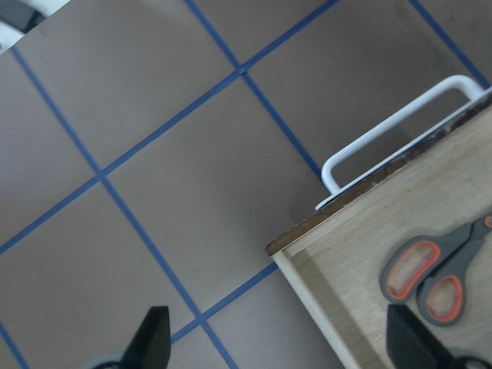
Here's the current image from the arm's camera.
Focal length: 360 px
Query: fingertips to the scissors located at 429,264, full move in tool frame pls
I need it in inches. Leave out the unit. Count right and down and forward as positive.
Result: (6.2, 1.4, 6.7)
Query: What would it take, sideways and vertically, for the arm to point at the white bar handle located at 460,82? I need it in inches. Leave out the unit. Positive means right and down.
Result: (7.2, -5.3)
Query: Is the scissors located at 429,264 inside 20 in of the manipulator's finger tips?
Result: Yes.
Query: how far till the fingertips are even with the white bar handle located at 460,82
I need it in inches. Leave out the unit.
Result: 7.1
